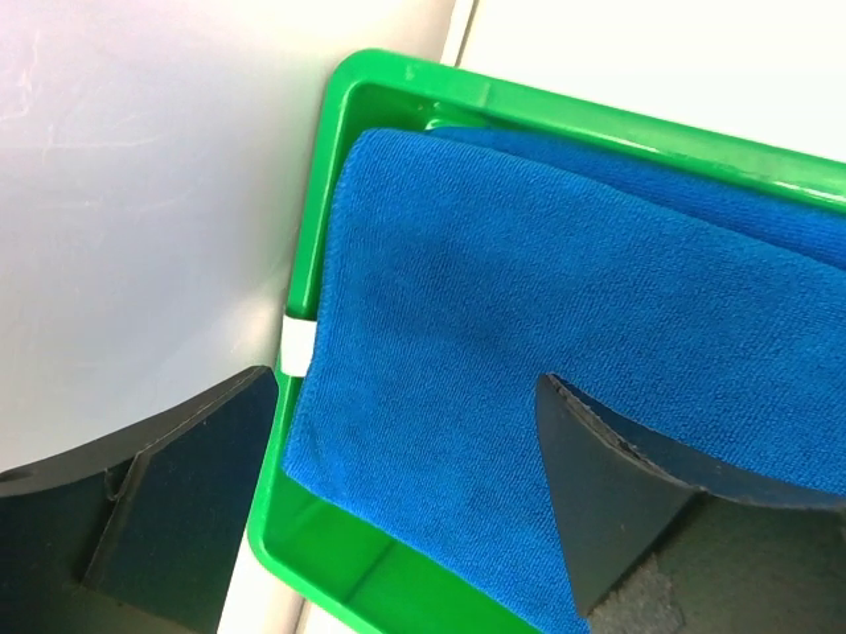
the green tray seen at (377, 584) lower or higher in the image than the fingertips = Lower.
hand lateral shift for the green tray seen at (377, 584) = Left: 0.6 inches.
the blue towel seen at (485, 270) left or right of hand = Right.
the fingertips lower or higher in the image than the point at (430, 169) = Lower.
